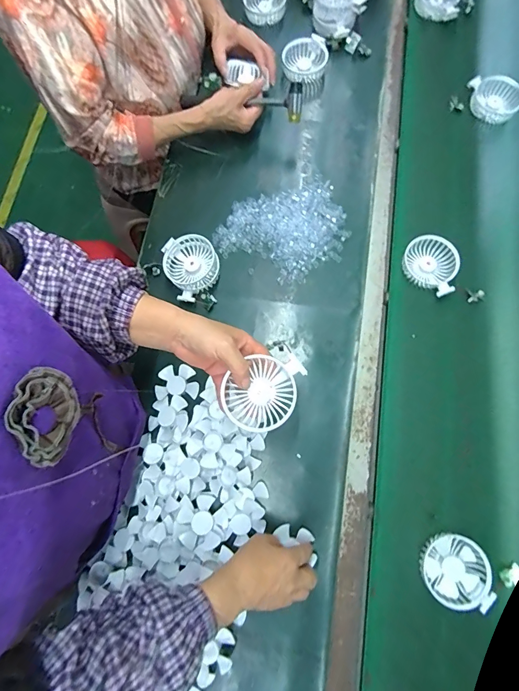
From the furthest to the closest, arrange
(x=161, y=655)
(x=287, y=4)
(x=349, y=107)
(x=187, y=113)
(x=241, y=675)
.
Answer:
1. (x=287, y=4)
2. (x=349, y=107)
3. (x=187, y=113)
4. (x=241, y=675)
5. (x=161, y=655)

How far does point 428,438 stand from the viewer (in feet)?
1.903

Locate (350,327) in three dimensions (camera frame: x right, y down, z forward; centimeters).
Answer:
(15.5, -3.0, 60.9)

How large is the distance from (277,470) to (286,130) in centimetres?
67.8

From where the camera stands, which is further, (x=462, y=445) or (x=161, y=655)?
(x=462, y=445)

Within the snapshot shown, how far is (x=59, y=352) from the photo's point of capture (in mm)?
315

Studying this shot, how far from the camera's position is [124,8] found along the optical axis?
1.825 feet

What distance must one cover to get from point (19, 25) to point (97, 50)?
10.5 cm

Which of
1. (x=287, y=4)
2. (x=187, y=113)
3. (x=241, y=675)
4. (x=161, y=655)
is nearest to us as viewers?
(x=161, y=655)

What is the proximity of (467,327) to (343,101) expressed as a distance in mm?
524

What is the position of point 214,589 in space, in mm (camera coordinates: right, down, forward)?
(-51, 280, 412)

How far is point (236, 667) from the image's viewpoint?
0.506 meters

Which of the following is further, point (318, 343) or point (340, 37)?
point (340, 37)

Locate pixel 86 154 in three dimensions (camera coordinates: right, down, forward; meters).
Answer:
(-0.316, -0.349, 0.655)

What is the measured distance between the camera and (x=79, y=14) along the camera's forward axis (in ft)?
1.701

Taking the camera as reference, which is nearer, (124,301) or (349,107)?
(124,301)

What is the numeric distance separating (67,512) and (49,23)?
644 mm

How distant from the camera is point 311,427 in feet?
1.888

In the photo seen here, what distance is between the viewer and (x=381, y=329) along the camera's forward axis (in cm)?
61.8

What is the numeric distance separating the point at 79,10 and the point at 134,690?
2.710ft

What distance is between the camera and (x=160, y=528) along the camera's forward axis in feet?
1.733

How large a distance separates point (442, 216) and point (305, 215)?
1.034 ft

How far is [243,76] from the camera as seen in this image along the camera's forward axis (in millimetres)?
677
